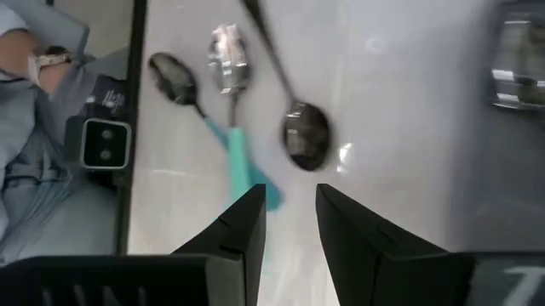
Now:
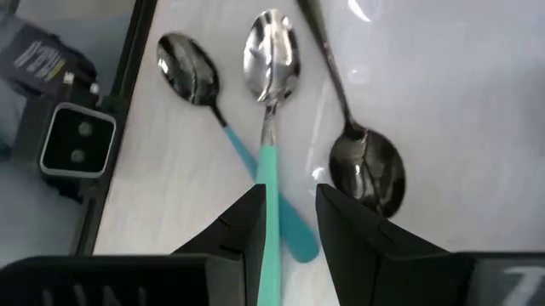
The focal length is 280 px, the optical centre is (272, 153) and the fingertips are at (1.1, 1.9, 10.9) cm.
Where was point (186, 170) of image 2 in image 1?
[182, 155]
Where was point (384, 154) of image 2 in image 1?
[316, 120]
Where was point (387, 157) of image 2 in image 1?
[319, 123]
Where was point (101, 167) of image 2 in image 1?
[124, 162]
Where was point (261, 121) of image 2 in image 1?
[229, 109]
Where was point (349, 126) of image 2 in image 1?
[293, 103]
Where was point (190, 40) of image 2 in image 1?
[170, 56]
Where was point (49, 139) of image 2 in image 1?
[85, 145]
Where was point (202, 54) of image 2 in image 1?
[180, 65]
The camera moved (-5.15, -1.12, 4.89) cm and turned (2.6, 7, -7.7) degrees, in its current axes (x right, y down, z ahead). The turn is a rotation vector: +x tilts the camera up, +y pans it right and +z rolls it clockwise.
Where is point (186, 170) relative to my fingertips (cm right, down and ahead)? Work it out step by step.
Match in image 1: (182, 155)
Lens distortion: small
With the camera's turn undone = (182, 155) rotated by (-2.6, -7, 7.7) degrees = (142, 153)
Parallax in x = 142 - 186 = -44 px
Pixels from centre = 142 - 272 = -130 px
Depth = (focal length * move right - pixels from centre * move ahead) / parallax = (280 * (-5.15) - (-130) * 4.89) / (-44) = (-1442 - (-635.7)) / (-44) = -806.3 / (-44) = 18.3 cm
Right of the camera = (x - centre x) * depth / focal length = (186 - 272) * 18.3 / 280 = -5.6 cm
Down from the camera = (y - centre y) * depth / focal length = (170 - 153) * 18.3 / 280 = 1.1 cm
Offset = (right, down, depth) - fingertips = (-5.6, 1.1, 18.3) - (1.1, 1.9, 10.9) = (-6.7, -0.8, 7.4) cm
If I closed now, would that point be between the fingertips? no
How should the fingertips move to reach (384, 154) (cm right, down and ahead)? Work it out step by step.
Match in image 1: (316, 120)
Lens distortion: small
With the camera's turn undone = (316, 120) rotated by (-2.6, -7, 7.7) degrees = (285, 137)
Parallax in x = 285 - 384 = -99 px
Pixels from centre = 285 - 272 = 13 px
Depth = (focal length * move right - pixels from centre * move ahead) / parallax = (280 * (-5.15) - 13 * 4.89) / (-99) = (-1442 - 63.57) / (-99) = -1505.57 / (-99) = 15.2 cm
Right of the camera = (x - centre x) * depth / focal length = (384 - 272) * 15.2 / 280 = 6.1 cm
Down from the camera = (y - centre y) * depth / focal length = (154 - 153) * 15.2 / 280 = 0.1 cm
Offset = (right, down, depth) - fingertips = (6.1, 0.1, 15.2) - (1.1, 1.9, 10.9) = (5.0, -1.8, 4.3) cm
If I closed now, would that point be between the fingertips? no
